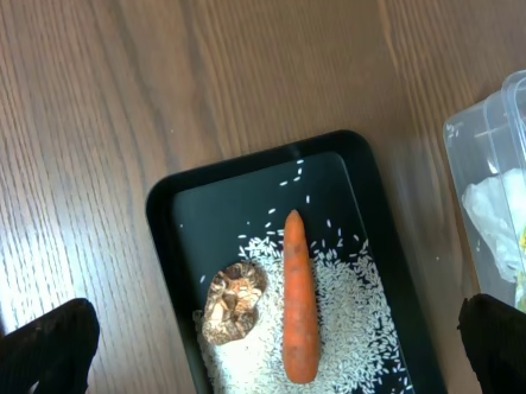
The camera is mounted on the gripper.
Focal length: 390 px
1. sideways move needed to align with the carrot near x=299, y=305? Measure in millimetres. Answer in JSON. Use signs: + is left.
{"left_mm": -16}
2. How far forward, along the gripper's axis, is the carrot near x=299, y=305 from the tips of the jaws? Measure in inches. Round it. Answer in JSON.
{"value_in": 6}
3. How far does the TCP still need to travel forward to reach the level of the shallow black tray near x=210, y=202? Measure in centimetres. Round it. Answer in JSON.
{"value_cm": 21}
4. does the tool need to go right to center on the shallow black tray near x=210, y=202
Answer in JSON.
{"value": false}
